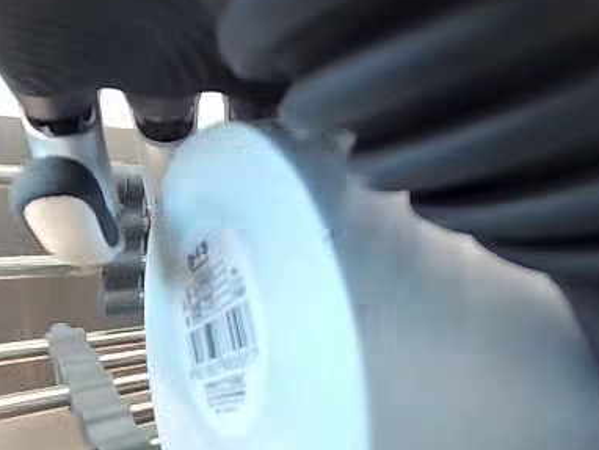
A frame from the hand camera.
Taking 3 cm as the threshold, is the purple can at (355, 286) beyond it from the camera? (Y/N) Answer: no purple can visible
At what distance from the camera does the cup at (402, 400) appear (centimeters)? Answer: 6.6
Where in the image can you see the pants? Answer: not in view
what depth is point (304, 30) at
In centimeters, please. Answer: 5.5
